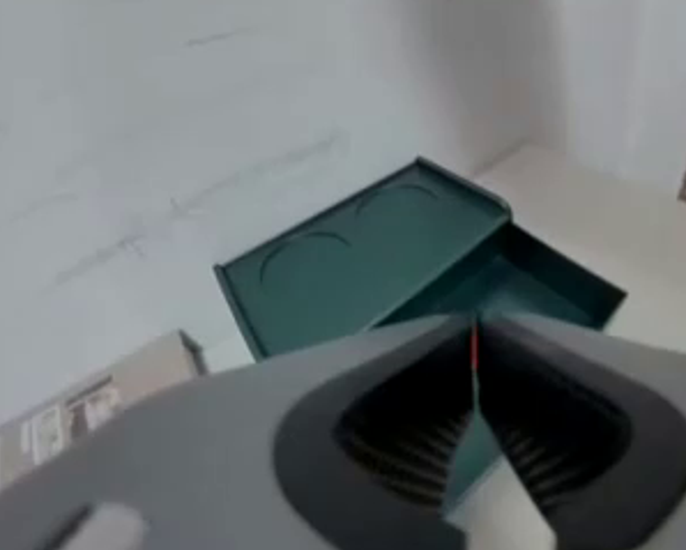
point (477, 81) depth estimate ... 0.353 metres
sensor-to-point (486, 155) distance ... 0.432 metres
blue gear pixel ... Can't see any blue gear
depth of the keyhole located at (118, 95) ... No keyhole in view
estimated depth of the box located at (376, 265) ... 0.296 metres
